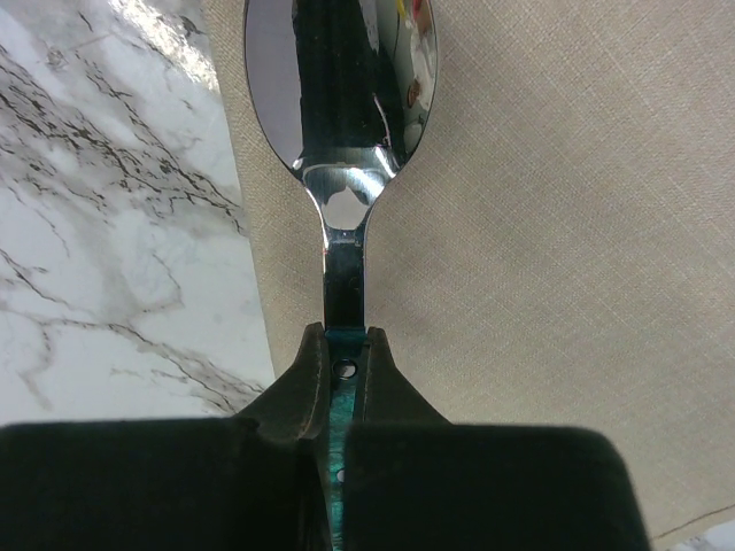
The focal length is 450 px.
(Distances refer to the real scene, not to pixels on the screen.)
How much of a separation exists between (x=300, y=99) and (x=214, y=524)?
85 mm

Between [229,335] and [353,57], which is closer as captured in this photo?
[353,57]

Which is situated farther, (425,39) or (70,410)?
(70,410)

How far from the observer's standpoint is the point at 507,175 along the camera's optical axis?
14.2 cm

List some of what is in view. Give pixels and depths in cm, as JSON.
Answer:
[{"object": "spoon", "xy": [341, 115], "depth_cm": 9.8}, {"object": "napkin", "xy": [551, 230], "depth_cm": 15.1}]

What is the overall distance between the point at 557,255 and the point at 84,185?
0.539ft

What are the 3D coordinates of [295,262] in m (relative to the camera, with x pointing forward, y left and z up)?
(0.164, 0.027, 0.006)

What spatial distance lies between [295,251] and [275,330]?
3.8cm

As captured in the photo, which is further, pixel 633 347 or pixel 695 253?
pixel 633 347

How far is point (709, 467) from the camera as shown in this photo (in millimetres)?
211

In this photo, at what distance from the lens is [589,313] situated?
0.17m

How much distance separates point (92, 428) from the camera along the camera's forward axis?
0.03 meters

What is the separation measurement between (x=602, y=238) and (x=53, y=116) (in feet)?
0.60

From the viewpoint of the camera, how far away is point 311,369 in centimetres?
10.5

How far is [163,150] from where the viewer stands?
0.14 m

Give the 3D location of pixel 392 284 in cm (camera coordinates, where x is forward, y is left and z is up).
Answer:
(16.7, -0.8, -0.2)

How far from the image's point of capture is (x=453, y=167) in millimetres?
142

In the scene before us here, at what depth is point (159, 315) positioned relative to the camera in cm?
18.1
